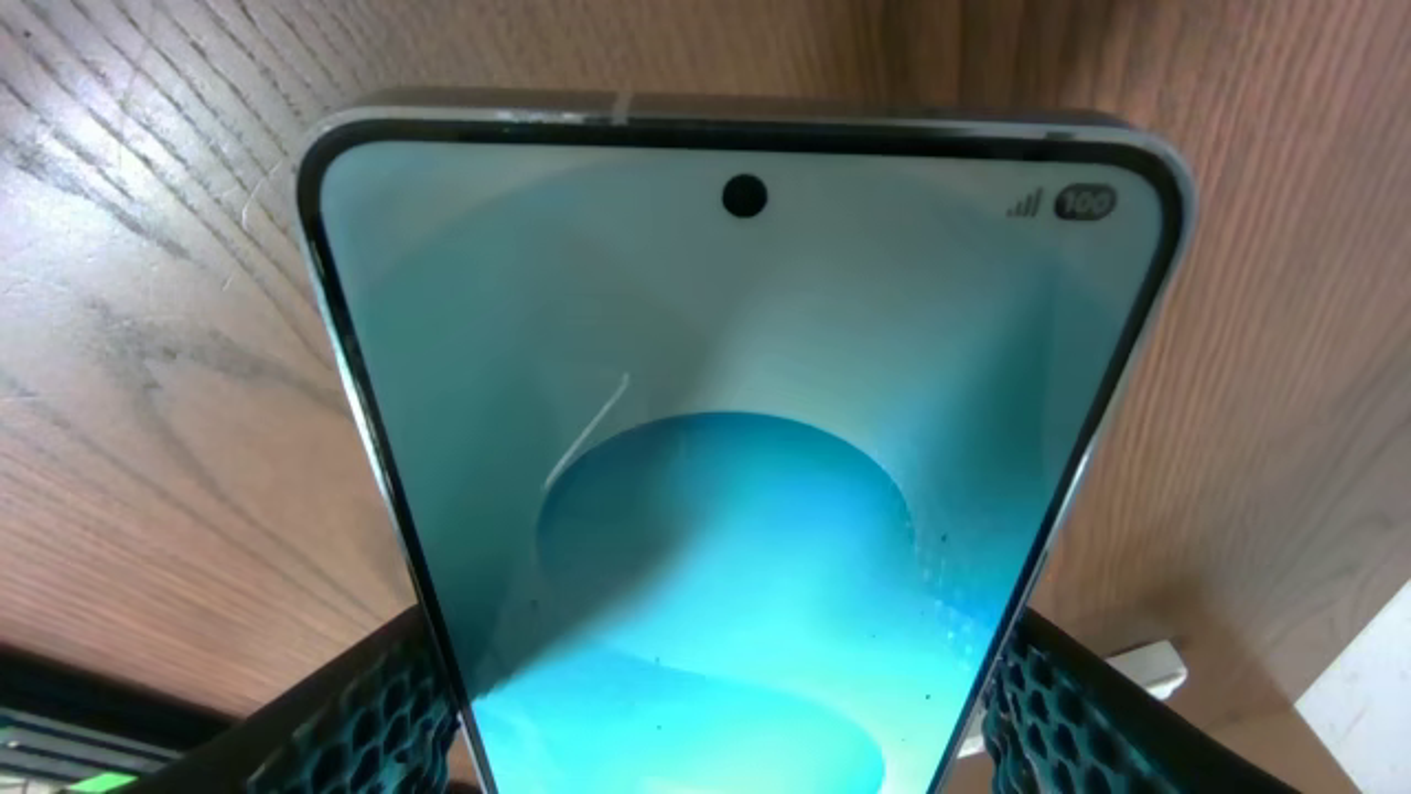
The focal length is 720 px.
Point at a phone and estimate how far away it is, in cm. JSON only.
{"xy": [737, 329], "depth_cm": 6.5}
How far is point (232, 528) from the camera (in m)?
0.260
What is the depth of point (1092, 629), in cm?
52.1
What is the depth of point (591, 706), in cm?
9.6
